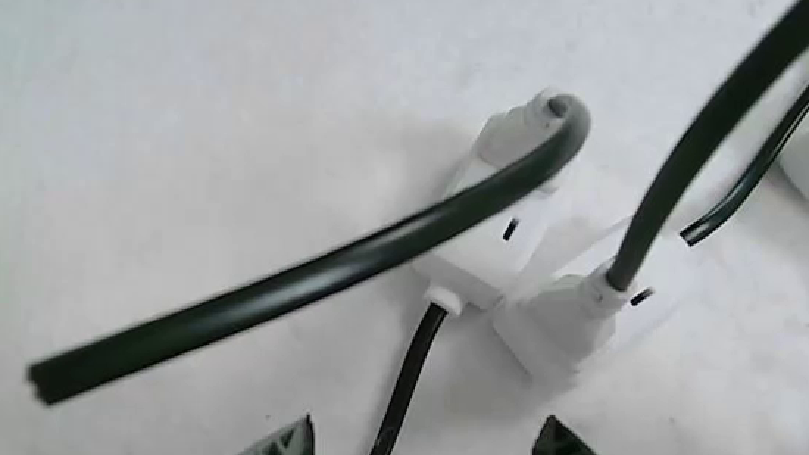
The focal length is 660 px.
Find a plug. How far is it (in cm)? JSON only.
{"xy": [571, 321], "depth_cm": 16.8}
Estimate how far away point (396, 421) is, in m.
0.192
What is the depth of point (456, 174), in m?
0.202
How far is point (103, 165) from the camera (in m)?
0.214
